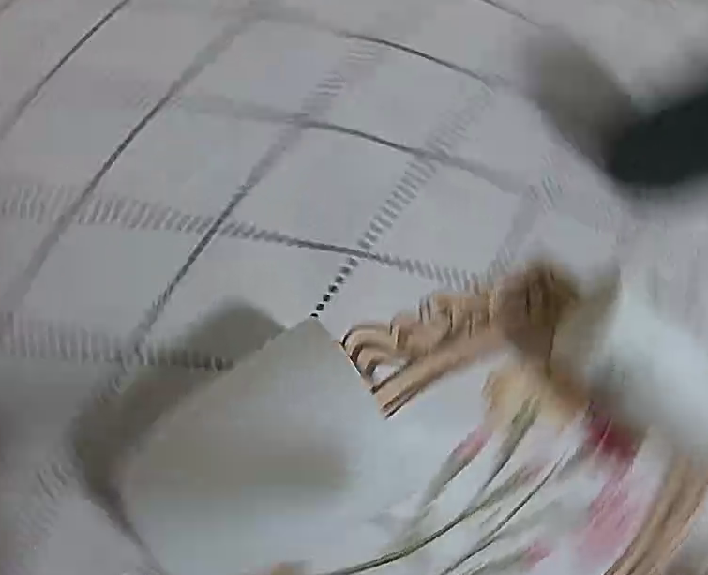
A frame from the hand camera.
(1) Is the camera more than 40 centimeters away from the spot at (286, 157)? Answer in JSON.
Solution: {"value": false}
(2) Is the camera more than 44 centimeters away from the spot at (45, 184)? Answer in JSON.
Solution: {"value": false}
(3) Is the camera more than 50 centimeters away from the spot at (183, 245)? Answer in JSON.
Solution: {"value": false}
